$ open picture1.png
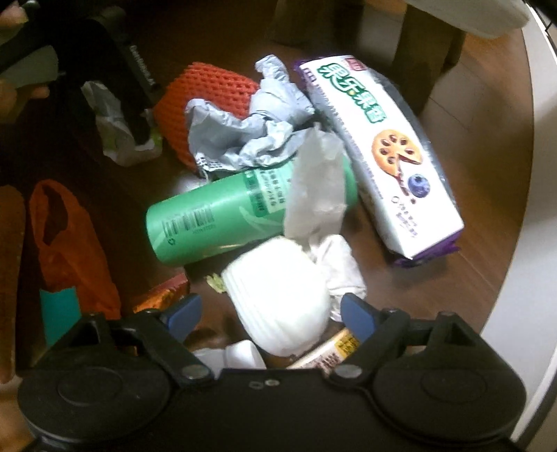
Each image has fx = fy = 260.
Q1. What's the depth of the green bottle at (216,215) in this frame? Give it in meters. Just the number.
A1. 0.155

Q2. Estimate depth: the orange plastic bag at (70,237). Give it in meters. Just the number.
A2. 0.182

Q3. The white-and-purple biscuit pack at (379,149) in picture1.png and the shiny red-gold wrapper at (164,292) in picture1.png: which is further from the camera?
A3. shiny red-gold wrapper

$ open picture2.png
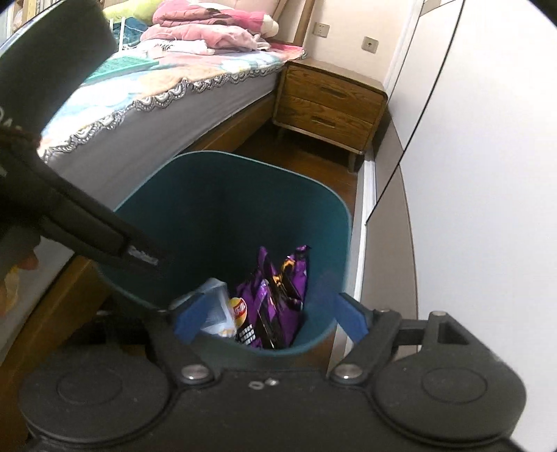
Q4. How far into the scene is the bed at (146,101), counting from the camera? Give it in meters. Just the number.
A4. 0.381

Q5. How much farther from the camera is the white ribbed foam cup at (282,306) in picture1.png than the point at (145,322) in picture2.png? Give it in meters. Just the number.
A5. 0.072

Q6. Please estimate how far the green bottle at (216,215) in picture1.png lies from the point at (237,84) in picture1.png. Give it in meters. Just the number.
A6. 0.116

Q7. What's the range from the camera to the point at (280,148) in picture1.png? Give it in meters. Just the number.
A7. 0.162

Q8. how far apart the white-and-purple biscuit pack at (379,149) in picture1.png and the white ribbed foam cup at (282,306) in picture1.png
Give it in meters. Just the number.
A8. 0.118

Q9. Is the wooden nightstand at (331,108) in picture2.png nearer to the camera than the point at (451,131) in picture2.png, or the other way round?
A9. point at (451,131) in picture2.png

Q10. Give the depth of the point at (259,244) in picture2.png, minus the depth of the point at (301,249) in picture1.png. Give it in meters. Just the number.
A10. 0.217

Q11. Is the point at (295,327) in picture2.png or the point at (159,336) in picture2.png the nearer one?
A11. point at (159,336) in picture2.png

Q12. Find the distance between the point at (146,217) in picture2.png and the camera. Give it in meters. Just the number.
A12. 0.259

